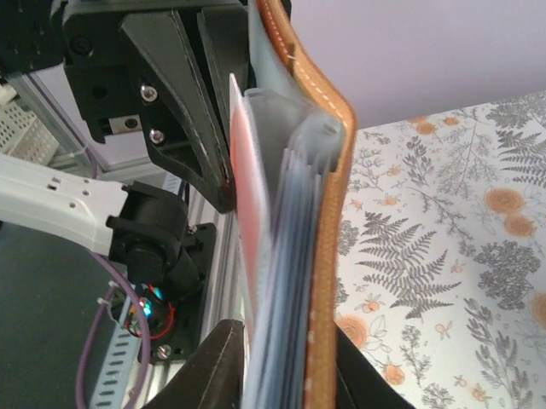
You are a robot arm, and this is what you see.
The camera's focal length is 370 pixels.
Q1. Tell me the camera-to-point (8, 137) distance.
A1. 92.6 cm

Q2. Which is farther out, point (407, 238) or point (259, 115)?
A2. point (407, 238)

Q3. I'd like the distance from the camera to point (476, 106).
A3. 56.8 cm

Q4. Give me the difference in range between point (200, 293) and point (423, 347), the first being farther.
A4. 9.9 cm

